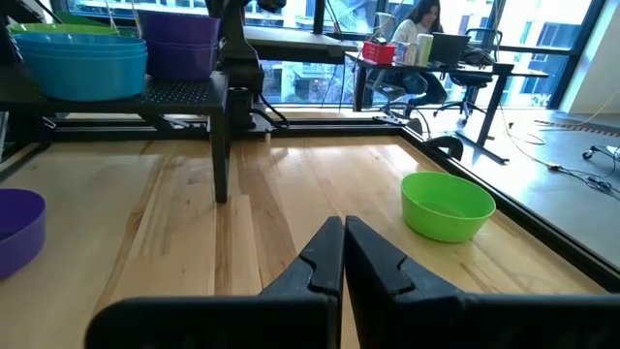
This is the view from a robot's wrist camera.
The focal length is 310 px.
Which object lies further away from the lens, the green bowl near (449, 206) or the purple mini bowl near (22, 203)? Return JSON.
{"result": "green bowl"}

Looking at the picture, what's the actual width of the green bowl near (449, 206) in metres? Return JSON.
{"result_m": 0.101}

